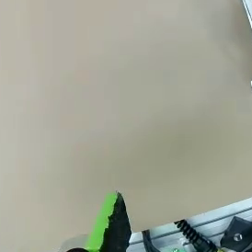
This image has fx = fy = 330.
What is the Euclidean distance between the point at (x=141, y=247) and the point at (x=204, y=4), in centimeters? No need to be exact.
43 cm
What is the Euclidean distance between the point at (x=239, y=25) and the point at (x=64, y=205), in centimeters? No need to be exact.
32 cm
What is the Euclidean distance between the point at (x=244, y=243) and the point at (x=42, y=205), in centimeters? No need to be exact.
35 cm
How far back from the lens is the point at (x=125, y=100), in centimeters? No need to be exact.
39 cm
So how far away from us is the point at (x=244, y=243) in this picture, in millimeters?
541 mm
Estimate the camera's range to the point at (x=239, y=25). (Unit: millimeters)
345 mm
